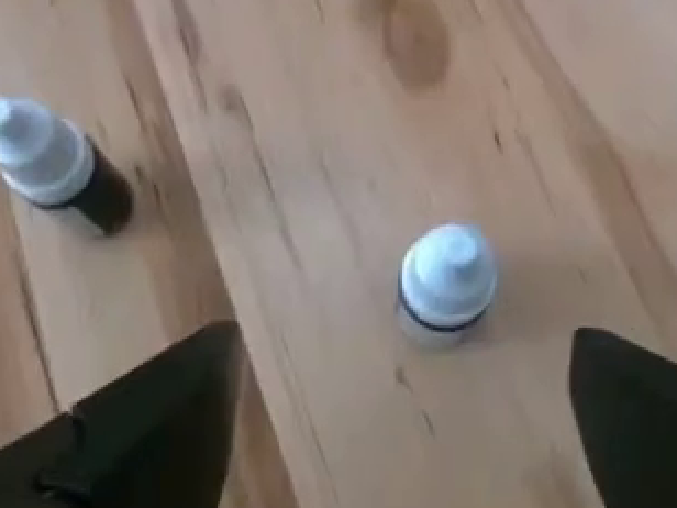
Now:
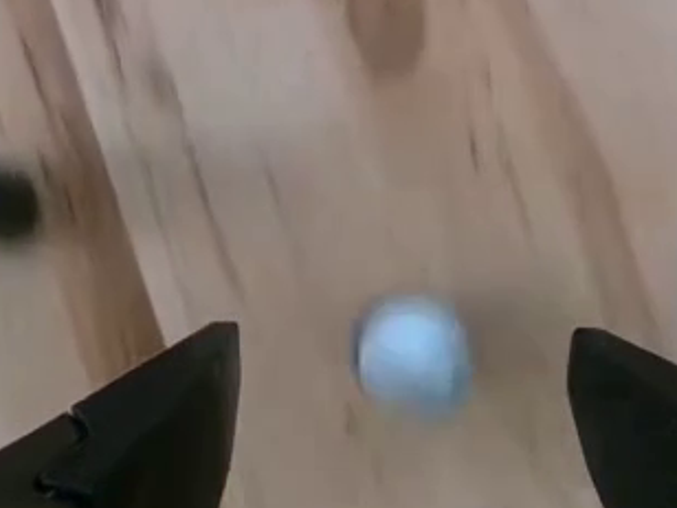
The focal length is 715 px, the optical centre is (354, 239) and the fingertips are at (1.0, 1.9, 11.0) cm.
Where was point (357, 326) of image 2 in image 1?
[402, 293]
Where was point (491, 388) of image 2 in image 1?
[527, 342]
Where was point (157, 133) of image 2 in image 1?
[231, 143]
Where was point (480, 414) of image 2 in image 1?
[519, 365]
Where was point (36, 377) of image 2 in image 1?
[122, 343]
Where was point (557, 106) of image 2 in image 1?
[568, 103]
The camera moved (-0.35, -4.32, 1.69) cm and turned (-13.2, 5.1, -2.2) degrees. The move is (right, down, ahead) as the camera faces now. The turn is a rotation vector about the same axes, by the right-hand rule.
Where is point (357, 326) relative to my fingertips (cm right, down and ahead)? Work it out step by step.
Match in image 1: (402, 293)
Lens distortion: small
With the camera's turn undone = (402, 293) rotated by (13.2, -5.1, 2.2) degrees = (339, 128)
Shift in y = 128 - 326 = -198 px
Pixels from centre = 128 - 239 = -111 px
Depth = (focal length · move down - pixels from centre · move ahead) / shift = (715 · (-4.32) - (-111) · 1.69) / (-198) = (-3088.8 - (-187.59)) / (-198) = -2901.21 / (-198) = 14.7 cm
Right of the camera = (x - centre x) · depth / focal length = (357 - 354) · 14.7 / 715 = 0.1 cm
Down from the camera = (y - centre y) · depth / focal length = (326 - 239) · 14.7 / 715 = 1.8 cm
Offset = (right, down, depth) - fingertips = (0.1, 1.8, 14.7) - (1.0, 1.9, 11.0) = (-0.9, -0.1, 3.7) cm
Would closing now pinch that exact spot? no
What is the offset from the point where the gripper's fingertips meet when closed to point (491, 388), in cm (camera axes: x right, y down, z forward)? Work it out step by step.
Match in image 1: (527, 342)
Lens distortion: small
With the camera's turn undone = (527, 342) rotated by (13.2, -5.1, 2.2) degrees = (459, 181)
Shift in y = 181 - 388 = -207 px
Pixels from centre = 181 - 239 = -58 px
Depth = (focal length · move down - pixels from centre · move ahead) / shift = (715 · (-4.32) - (-58) · 1.69) / (-207) = (-3088.8 - (-98.02)) / (-207) = -2990.78 / (-207) = 14.4 cm
Right of the camera = (x - centre x) · depth / focal length = (491 - 354) · 14.4 / 715 = 2.8 cm
Down from the camera = (y - centre y) · depth / focal length = (388 - 239) · 14.4 / 715 = 3.0 cm
Offset = (right, down, depth) - fingertips = (2.8, 3.0, 14.4) - (1.0, 1.9, 11.0) = (1.8, 1.1, 3.4) cm
Would closing now pinch that exact spot? no
